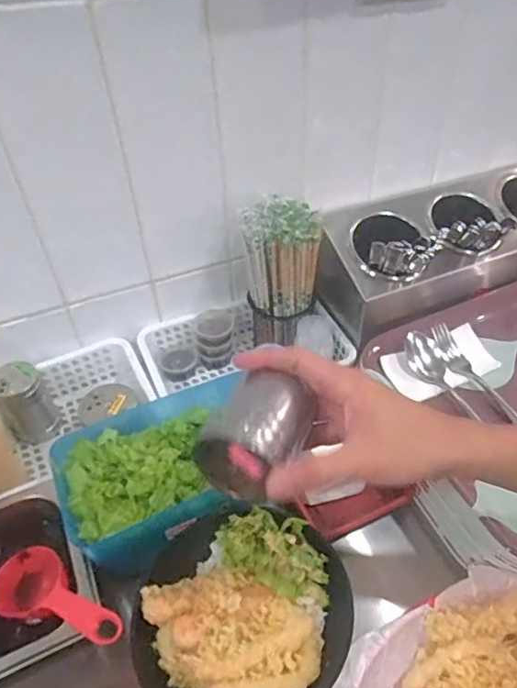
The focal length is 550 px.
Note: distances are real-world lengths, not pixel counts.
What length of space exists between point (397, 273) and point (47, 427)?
0.462m

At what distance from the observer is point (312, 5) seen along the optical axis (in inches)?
21.22

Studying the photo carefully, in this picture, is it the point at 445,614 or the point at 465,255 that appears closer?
the point at 445,614

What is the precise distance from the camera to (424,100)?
0.714 m

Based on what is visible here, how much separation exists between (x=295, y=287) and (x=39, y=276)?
0.285 meters

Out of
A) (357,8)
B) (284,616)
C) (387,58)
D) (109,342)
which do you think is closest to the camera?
(284,616)

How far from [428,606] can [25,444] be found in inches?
19.10

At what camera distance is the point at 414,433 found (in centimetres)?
34.6

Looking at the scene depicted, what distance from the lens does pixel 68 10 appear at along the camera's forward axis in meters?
0.474

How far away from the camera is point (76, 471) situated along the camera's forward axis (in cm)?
55.3

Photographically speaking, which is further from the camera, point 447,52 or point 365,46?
point 447,52

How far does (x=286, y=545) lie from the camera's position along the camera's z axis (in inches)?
19.61

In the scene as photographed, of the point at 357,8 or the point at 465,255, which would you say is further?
the point at 465,255

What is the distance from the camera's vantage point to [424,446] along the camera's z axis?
342mm

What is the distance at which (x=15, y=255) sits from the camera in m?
0.606

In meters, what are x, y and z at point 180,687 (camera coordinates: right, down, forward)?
(-0.062, 0.281, 0.459)

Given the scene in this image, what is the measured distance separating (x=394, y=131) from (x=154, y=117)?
0.333 meters

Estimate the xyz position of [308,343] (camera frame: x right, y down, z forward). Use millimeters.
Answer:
(66, -1, 700)

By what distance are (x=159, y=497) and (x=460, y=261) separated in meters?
0.458

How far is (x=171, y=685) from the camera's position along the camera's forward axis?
18.05 inches

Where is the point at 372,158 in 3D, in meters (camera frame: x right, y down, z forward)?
(0.156, -0.253, 0.727)

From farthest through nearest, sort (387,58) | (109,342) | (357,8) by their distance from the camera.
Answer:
(109,342) → (387,58) → (357,8)

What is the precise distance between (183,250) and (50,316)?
17.4 cm
